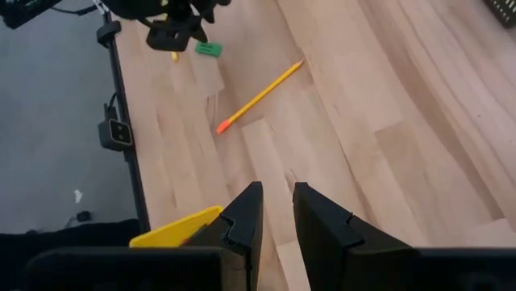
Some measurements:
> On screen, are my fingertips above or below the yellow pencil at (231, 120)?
below
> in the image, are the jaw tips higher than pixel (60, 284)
yes
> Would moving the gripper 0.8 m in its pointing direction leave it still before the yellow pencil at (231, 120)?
no
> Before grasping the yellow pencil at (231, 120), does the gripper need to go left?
yes
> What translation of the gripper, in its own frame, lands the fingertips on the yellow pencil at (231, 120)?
0.050 m left; 0.053 m down; 0.322 m forward
